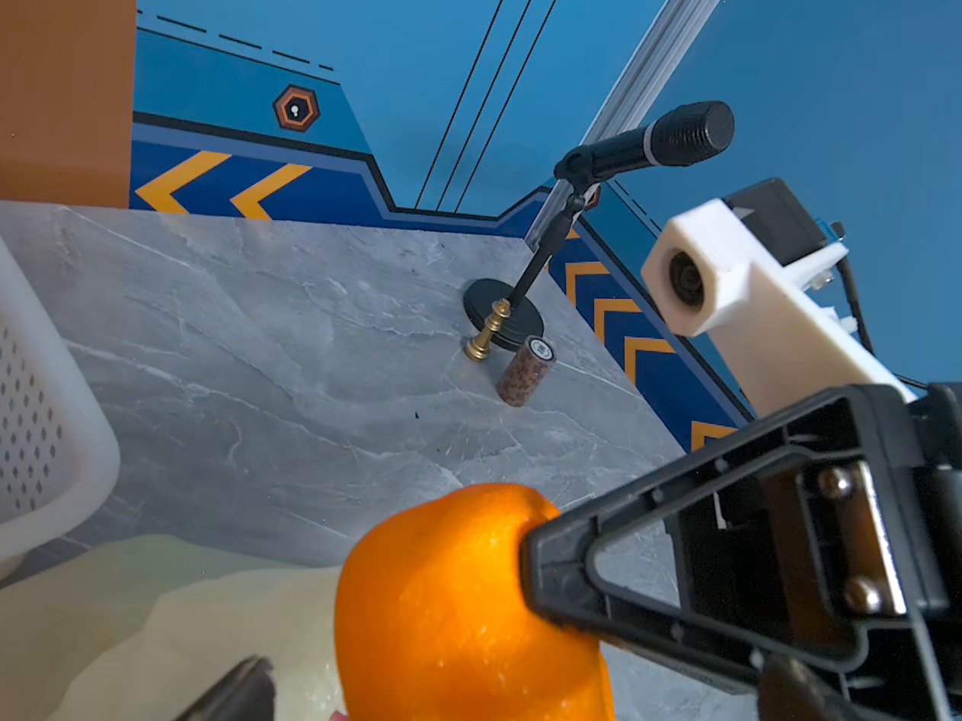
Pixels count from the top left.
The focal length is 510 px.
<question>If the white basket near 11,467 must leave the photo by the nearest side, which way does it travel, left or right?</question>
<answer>left</answer>
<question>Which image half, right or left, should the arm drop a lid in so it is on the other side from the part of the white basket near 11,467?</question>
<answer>right</answer>
